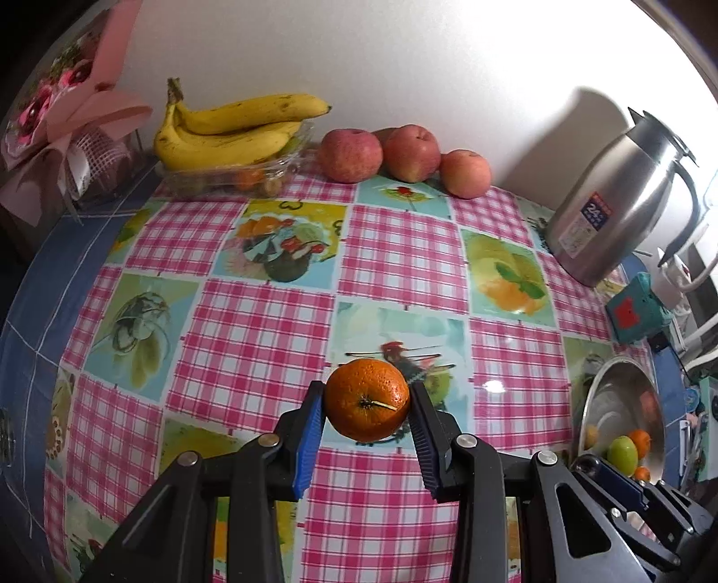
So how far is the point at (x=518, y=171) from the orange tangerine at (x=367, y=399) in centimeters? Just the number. 42.4
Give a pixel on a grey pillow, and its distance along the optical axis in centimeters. No grey pillow in view.
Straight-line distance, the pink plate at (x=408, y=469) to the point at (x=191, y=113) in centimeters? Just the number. No pink plate visible.
